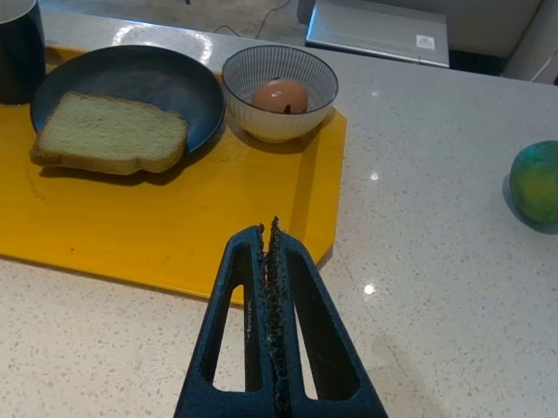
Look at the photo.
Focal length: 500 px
**Question:** Dragging a cursor across the photo from the left edge to the right edge, which would it pass first, the lime or the egg near (280,96)?
**Answer:** the egg

**Question:** Reading this photo left to right like a line of text, which comes first, the egg near (280,96) or the lime?
**Answer:** the egg

